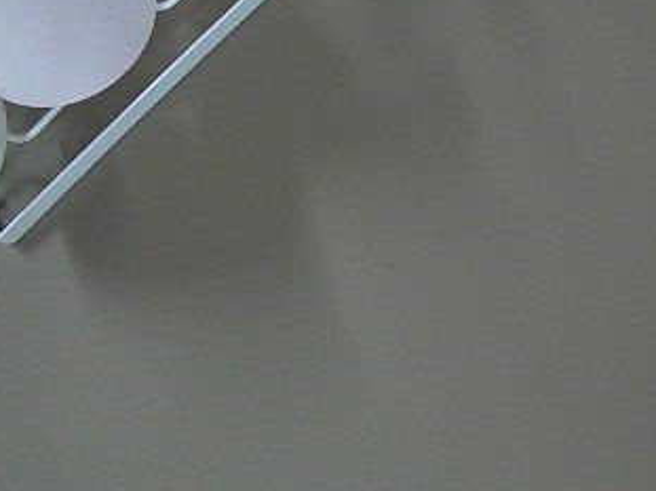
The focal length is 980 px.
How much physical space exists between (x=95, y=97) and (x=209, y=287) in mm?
104

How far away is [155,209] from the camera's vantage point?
46.1 centimetres

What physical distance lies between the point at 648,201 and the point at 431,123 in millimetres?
100

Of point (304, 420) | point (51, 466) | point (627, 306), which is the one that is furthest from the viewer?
point (51, 466)

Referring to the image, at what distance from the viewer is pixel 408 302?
0.426 metres

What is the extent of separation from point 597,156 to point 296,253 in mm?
139

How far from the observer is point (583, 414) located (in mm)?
404

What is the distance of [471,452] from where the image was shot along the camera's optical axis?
0.416 meters

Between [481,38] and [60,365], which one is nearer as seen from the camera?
[481,38]

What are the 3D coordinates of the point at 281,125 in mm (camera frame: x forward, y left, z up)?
(446, 21, 54)

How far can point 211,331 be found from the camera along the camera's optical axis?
17.74 inches

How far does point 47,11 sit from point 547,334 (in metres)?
0.230

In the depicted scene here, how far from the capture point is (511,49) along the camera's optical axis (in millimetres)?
418

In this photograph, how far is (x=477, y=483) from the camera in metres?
0.415

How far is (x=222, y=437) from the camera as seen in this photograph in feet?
1.466

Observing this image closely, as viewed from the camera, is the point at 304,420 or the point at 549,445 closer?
the point at 549,445

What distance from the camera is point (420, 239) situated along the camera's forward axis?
0.426 meters

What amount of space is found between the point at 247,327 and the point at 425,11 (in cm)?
16.1

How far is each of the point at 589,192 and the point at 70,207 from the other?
9.34 inches

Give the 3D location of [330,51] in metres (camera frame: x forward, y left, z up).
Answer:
(0.441, -0.001, 0.088)

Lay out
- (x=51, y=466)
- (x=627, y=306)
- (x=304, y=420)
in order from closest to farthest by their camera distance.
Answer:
(x=627, y=306) < (x=304, y=420) < (x=51, y=466)

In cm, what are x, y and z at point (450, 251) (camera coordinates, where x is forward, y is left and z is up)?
(42.2, -5.3, -0.3)

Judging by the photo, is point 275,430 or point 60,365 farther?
point 60,365
